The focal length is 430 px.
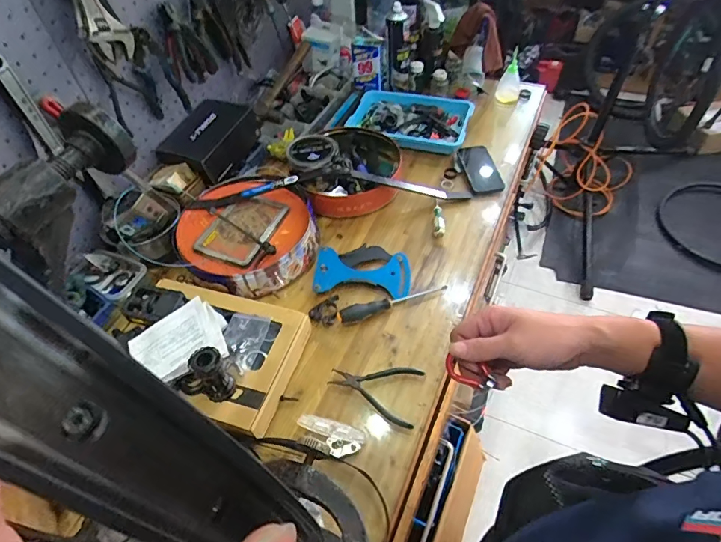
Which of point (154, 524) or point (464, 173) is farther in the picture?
point (464, 173)

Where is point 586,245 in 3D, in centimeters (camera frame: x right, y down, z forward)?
(106.5, -11.8, 203.9)

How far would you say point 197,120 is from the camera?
1.03 meters

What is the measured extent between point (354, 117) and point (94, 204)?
709mm

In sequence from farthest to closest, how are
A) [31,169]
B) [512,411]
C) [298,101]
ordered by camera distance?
[512,411] > [298,101] > [31,169]

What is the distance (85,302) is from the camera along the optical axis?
84.2 cm

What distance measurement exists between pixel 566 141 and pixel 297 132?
1.62 m

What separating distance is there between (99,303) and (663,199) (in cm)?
258.6

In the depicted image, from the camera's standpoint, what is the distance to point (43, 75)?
2.470 ft

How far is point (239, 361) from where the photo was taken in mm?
727

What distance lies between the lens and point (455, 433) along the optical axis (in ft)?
3.04

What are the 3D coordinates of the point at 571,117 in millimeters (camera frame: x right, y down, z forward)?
(1039, -752, 2130)

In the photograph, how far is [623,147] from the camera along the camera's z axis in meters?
2.36

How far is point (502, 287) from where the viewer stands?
1849 millimetres

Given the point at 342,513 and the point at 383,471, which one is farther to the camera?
the point at 383,471

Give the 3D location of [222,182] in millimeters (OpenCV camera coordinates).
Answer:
(-321, -206, 1008)

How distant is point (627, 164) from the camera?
2.35m

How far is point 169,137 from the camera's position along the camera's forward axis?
39.56 inches

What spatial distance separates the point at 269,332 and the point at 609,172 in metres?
2.22

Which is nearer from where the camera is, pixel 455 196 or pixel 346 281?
pixel 346 281

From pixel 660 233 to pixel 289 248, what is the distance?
2021 mm

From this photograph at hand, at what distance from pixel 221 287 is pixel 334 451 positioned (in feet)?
1.27

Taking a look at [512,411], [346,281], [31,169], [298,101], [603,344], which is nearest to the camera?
[31,169]
